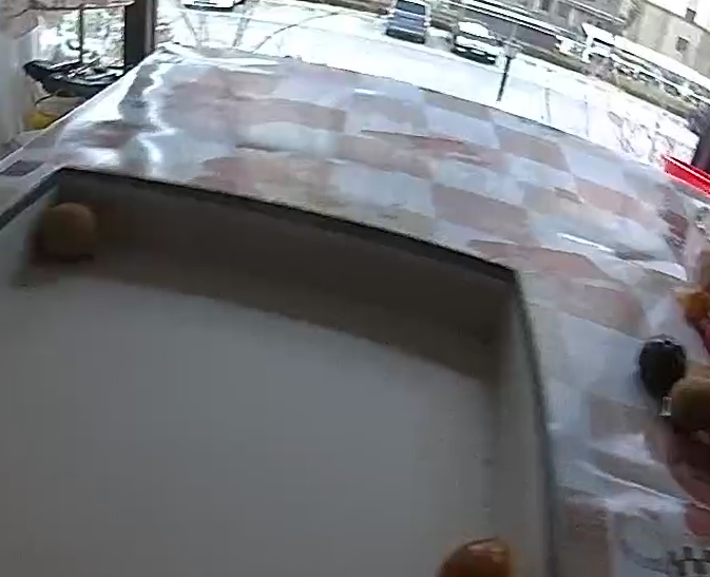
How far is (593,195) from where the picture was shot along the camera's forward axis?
52.2 cm

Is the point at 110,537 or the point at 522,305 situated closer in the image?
the point at 110,537

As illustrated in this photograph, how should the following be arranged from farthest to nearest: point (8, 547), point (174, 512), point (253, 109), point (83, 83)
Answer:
point (83, 83)
point (253, 109)
point (174, 512)
point (8, 547)

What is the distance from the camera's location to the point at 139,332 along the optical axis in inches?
9.30

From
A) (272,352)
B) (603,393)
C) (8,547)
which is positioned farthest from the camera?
(603,393)

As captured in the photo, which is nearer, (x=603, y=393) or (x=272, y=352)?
(x=272, y=352)

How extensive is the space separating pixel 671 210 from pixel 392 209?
0.328 m

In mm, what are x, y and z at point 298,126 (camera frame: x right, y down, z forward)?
(-37, -123, 483)

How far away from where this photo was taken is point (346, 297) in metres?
0.286

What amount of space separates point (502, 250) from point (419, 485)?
8.01 inches

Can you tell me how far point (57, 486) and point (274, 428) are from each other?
0.074 meters

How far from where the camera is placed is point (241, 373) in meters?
0.230

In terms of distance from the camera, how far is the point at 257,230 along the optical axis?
0.281 metres

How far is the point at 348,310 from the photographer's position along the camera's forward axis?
279 mm

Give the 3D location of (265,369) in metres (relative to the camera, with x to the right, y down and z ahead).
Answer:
(-0.033, 0.030, 0.235)

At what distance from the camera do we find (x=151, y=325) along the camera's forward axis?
0.794 ft

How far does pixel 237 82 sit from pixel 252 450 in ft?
1.444

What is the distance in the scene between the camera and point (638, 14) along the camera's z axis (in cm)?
267.5

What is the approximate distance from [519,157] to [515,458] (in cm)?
39.2

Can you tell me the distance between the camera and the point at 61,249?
10.34 inches

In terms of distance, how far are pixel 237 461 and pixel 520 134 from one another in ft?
1.652

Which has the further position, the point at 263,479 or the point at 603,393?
the point at 603,393

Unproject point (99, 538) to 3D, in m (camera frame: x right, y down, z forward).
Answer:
(-0.068, 0.067, 0.156)
